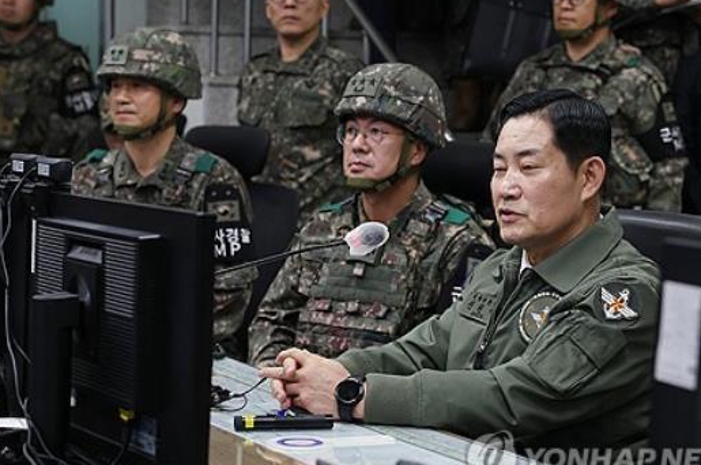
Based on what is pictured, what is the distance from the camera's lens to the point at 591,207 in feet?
9.41

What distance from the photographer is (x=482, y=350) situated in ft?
9.32

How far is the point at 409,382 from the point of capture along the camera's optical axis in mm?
2679

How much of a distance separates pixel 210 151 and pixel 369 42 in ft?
6.39

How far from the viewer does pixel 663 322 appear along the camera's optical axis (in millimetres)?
1523

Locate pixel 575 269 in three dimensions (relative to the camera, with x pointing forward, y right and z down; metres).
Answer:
(2.77, 0.42, 0.07)

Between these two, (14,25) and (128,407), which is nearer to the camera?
(128,407)

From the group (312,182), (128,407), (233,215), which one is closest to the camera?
(128,407)

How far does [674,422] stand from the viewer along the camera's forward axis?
1563 millimetres

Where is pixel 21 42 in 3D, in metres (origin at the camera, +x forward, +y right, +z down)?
(6.28, -1.41, -0.81)

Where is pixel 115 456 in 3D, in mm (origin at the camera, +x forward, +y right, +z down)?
(2190, -352, 334)

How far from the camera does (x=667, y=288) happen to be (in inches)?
60.2

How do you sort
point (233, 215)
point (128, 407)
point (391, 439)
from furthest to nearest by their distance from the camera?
point (233, 215), point (391, 439), point (128, 407)

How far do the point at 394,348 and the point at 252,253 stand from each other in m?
1.31

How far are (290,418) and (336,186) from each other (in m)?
2.90

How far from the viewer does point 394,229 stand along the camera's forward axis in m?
3.69

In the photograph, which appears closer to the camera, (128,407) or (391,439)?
(128,407)

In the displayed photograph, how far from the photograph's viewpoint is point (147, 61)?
14.6ft

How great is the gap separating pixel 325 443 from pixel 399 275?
1135 mm

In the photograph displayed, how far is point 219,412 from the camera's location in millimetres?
2752

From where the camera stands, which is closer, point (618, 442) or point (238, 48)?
point (618, 442)

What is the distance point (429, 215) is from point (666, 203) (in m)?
1.50

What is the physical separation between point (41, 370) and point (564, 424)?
971mm
